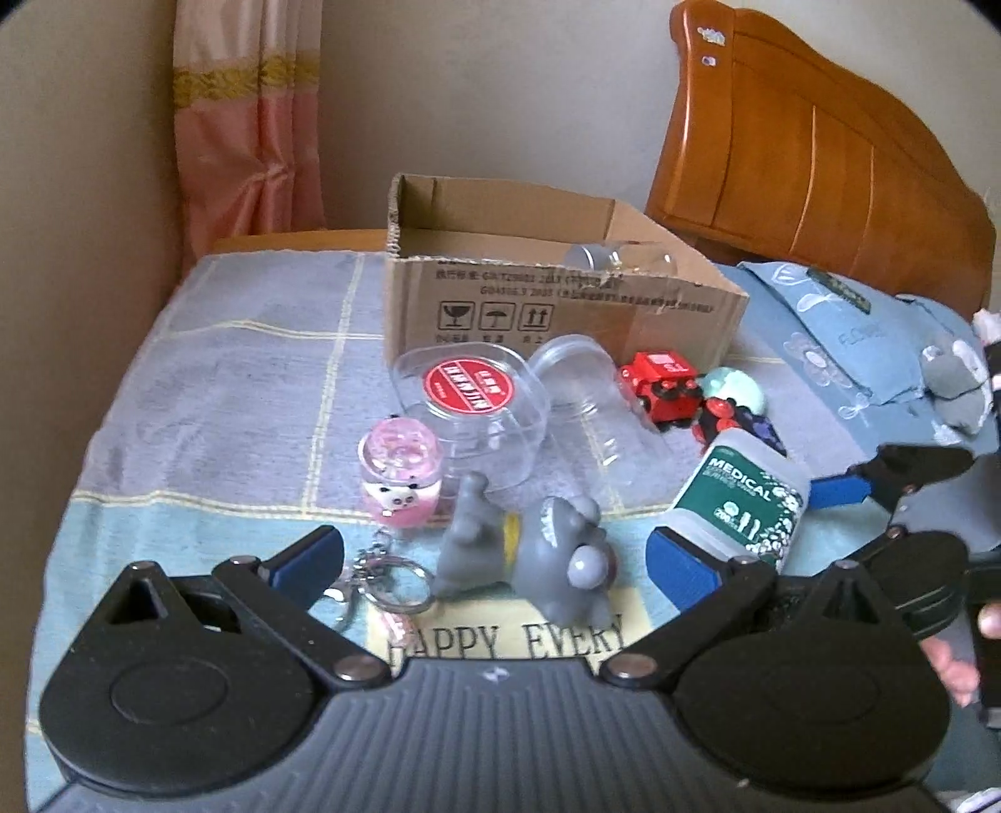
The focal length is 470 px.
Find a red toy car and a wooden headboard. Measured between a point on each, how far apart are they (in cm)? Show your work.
Red toy car: pixel (662, 379), depth ≈ 28.3 cm
Wooden headboard: pixel (787, 156), depth ≈ 75.9 cm
Gap in the image plane ≈ 77.7 cm
Depth gap = 75.9 − 28.3 = 47.6 cm
Straight-line distance = √(gap in the image plane² + depth gap²) = √(77.7² + 47.6²) = 91.1 cm
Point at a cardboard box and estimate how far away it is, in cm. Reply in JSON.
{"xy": [498, 286], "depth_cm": 25.4}
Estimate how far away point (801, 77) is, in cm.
67.1
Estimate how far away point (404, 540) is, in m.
0.200
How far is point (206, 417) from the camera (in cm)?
22.7
